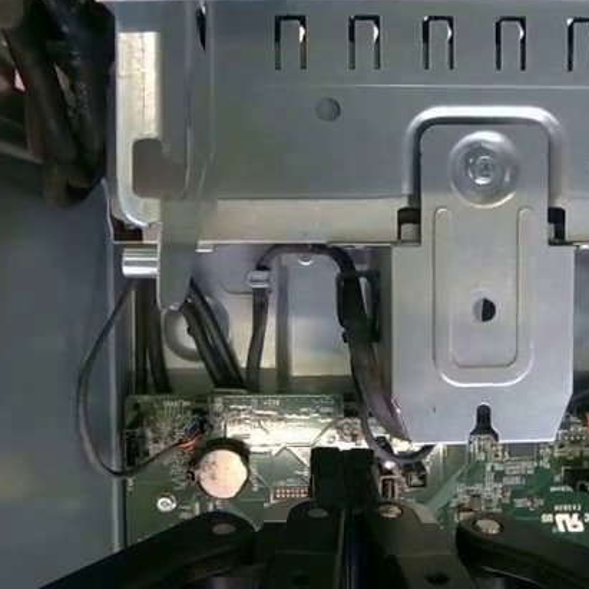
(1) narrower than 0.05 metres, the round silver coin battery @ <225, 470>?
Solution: yes
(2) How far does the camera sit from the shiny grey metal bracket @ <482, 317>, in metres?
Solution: 0.148 metres
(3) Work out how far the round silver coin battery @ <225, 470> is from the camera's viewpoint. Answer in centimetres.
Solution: 22.4 centimetres
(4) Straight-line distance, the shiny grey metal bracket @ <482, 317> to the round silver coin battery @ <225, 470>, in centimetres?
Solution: 12.9 centimetres
